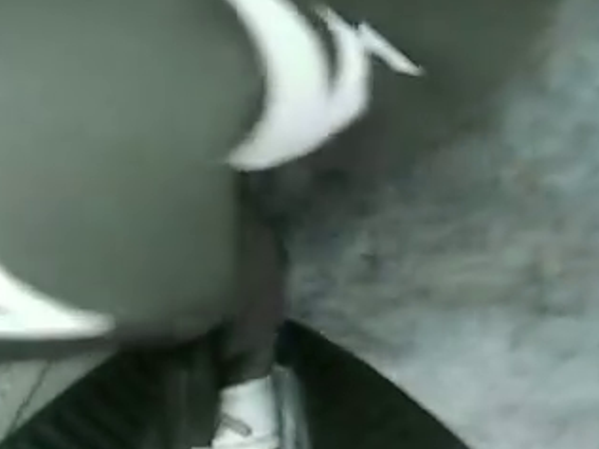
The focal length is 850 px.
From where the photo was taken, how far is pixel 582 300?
11.2cm

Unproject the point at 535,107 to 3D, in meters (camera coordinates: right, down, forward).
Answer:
(0.028, -0.014, 0.103)

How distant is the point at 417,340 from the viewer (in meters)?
0.115

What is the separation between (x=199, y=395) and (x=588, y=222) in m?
0.056

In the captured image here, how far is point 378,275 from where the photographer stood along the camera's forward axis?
0.112 metres

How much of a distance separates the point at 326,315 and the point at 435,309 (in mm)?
14

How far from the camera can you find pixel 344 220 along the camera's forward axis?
0.359 ft

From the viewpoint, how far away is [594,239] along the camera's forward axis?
4.29 inches

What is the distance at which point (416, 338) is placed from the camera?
0.115m

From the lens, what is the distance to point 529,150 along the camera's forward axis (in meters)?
0.105

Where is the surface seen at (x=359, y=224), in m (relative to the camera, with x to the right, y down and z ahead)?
(0.008, 0.000, 0.110)

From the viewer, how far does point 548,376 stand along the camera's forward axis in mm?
116

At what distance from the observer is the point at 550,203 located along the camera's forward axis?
0.107 metres

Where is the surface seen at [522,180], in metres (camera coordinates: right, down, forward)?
(0.027, -0.005, 0.107)
